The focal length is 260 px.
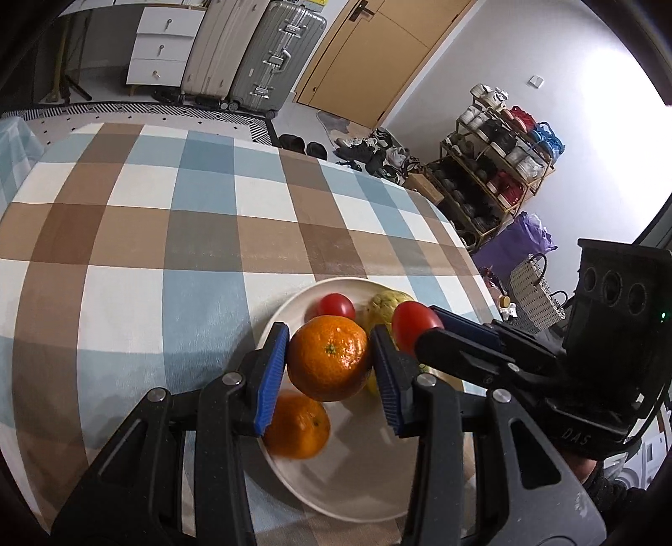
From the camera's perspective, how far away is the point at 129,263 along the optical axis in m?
0.152

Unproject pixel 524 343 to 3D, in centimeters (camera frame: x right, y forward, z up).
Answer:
(12.8, 12.8, -5.3)

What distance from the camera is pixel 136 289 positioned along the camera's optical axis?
0.145 m

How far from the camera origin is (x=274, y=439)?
11.0 cm

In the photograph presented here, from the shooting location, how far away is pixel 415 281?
0.314 meters

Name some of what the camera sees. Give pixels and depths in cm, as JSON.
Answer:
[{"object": "checked bench", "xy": [167, 234], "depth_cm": 18.3}, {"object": "white plate", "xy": [357, 482], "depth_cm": 13.4}]

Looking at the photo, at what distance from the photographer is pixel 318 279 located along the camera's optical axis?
238 millimetres

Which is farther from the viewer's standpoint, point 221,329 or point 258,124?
point 258,124

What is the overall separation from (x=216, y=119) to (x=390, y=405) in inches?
58.45

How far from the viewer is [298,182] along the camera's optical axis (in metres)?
0.314

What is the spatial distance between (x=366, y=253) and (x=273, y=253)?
0.379 ft

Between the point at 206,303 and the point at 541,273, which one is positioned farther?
the point at 541,273

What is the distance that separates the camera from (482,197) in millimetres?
1448

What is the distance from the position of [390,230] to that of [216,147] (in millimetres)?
260

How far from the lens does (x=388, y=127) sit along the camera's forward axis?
7.605 ft

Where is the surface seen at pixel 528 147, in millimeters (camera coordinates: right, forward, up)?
(1156, 1053, 672)

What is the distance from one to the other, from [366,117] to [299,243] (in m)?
2.435

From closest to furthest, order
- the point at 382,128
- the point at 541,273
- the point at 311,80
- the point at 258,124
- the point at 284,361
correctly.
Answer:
1. the point at 284,361
2. the point at 541,273
3. the point at 258,124
4. the point at 311,80
5. the point at 382,128
